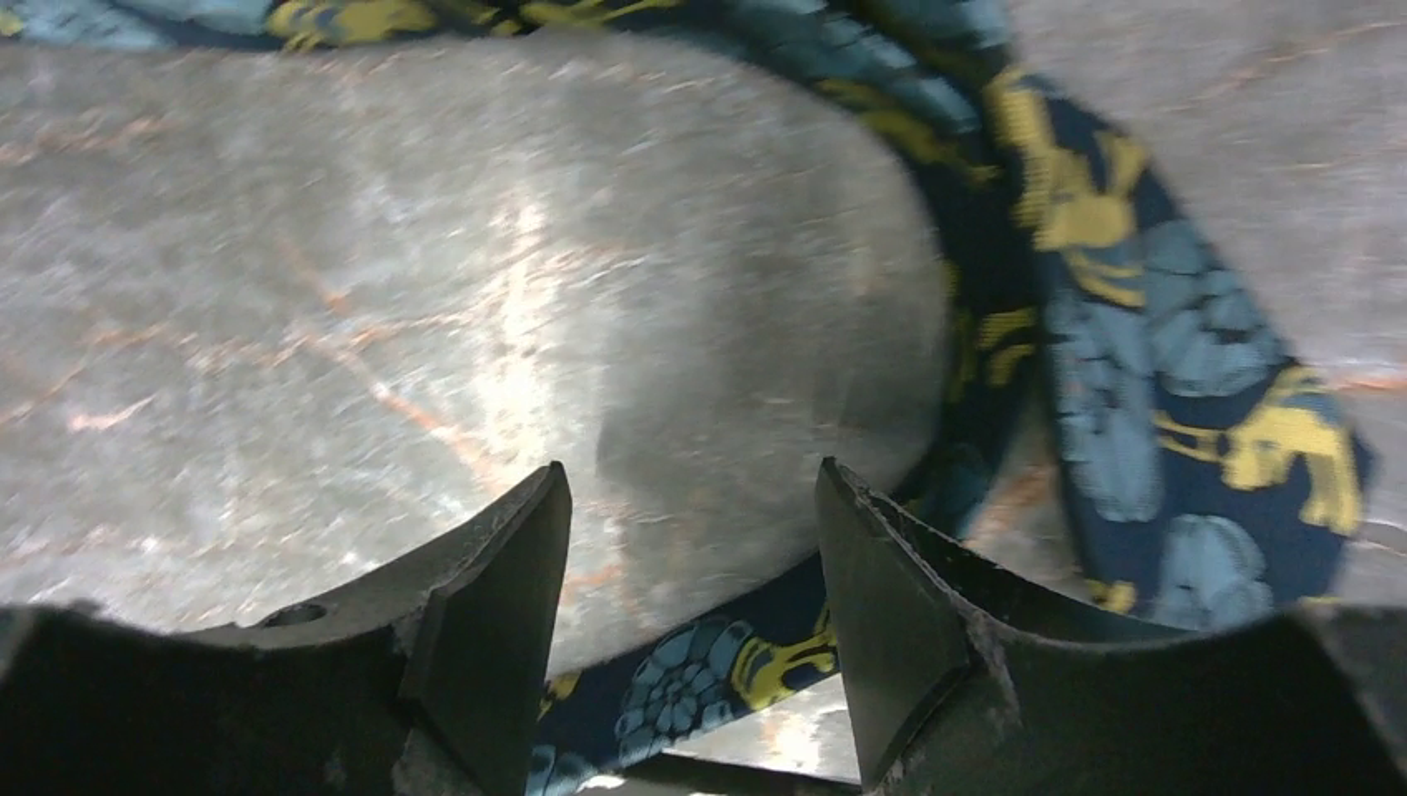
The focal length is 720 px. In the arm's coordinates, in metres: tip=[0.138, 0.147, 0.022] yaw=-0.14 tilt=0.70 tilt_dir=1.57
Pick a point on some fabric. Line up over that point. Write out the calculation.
Fabric: at (1213, 456)
Where the gripper would land: (701, 460)
Error right in the image: about 0.104 m
Error up in the image: about 0.006 m
Image right, in the arm's axes = (cos(yaw), sin(yaw)) = (cos(-0.14), sin(-0.14)) = (0.990, -0.140)
Image up, in the arm's axes = (-sin(yaw), cos(yaw)) = (0.140, 0.990)
Move = error right * image right + error up * image up = 0.104 * (0.990, -0.140) + 0.006 * (0.140, 0.990) = (0.104, -0.009) m
New position = tip + move = (0.138, 0.147) + (0.104, -0.009) = (0.242, 0.138) m
Distance to move = sqrt(0.104^2 + (-0.009)^2) = 0.104 m
Lined up already (within 0.02 m)? 0.104 >= 0.02, so no
